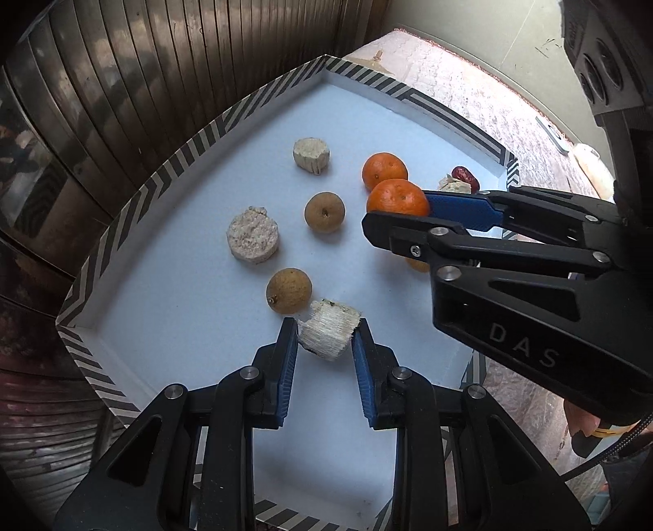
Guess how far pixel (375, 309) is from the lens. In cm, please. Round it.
Approx. 15 centimeters.
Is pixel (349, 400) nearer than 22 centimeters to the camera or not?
Yes.
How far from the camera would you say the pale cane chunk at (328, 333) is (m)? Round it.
Approx. 0.11 meters.
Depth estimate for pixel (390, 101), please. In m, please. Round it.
Approx. 0.21 meters.
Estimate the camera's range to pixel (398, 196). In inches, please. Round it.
Approx. 5 inches.
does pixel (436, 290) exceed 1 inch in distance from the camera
Yes.
